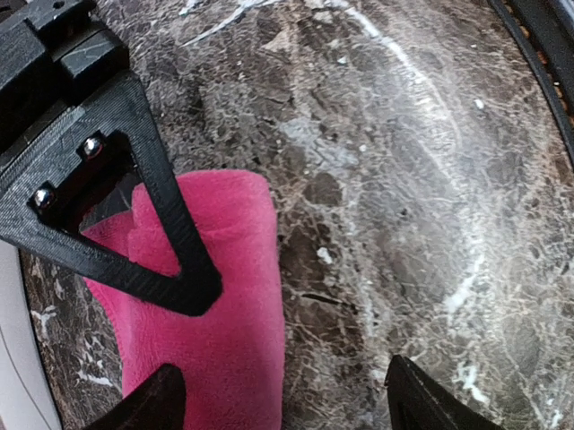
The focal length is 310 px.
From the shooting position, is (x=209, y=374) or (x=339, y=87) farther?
(x=339, y=87)

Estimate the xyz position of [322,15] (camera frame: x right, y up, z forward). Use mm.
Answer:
(23, 108, 141)

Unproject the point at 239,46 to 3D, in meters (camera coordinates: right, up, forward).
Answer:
(-0.023, 0.095, 0.153)

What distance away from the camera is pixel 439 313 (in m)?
0.12

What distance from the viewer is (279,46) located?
0.482 feet

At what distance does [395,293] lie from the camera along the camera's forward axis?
4.97 inches

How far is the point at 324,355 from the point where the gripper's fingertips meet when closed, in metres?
0.05

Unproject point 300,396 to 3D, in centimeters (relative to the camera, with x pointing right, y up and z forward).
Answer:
(1.0, -8.9, 13.5)

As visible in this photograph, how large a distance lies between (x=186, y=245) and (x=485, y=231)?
124 millimetres

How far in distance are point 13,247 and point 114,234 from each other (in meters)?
0.18

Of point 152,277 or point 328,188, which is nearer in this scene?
point 152,277

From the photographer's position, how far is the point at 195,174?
11.2 cm

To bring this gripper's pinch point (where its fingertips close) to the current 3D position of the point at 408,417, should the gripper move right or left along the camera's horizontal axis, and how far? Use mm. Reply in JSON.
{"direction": "right", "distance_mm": 38}

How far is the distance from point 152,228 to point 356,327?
9.6 cm

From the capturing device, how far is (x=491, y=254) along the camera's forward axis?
0.378 feet

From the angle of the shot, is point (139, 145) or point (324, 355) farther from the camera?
point (324, 355)

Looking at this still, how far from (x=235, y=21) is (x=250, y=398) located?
19.1 cm

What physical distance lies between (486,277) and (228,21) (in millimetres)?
194

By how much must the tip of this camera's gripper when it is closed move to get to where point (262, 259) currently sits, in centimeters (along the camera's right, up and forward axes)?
(-0.9, 3.8, 1.8)

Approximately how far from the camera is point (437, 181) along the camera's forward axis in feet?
0.41

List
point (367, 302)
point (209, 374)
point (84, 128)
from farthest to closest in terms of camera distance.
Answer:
point (367, 302) > point (209, 374) > point (84, 128)

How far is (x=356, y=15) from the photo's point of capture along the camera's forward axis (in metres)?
0.14

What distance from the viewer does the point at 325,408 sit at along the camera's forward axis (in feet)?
0.43

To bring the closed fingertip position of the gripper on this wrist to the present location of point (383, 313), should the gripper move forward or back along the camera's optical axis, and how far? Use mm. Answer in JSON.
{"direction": "forward", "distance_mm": 35}

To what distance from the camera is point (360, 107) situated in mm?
134

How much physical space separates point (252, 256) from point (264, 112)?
0.08 meters

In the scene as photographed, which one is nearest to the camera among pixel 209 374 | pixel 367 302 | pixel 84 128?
pixel 84 128
